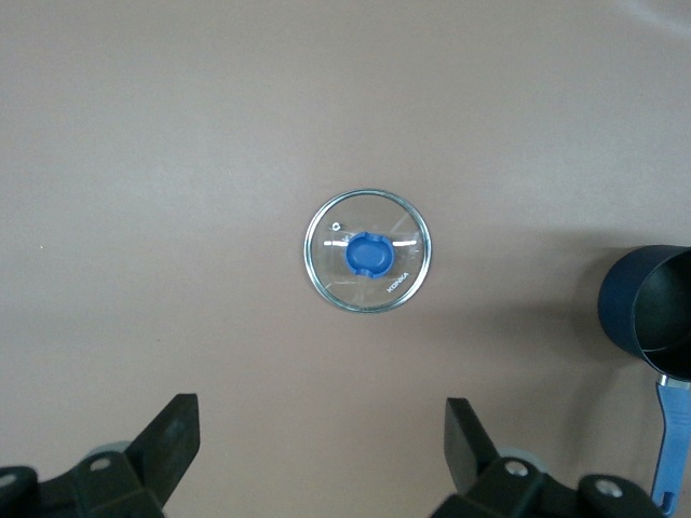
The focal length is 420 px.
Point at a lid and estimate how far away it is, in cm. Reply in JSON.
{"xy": [367, 250], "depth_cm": 52.2}
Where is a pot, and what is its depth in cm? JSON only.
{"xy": [652, 314], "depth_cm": 57.6}
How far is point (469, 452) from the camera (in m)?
0.117
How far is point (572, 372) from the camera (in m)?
0.597
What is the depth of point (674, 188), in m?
0.568
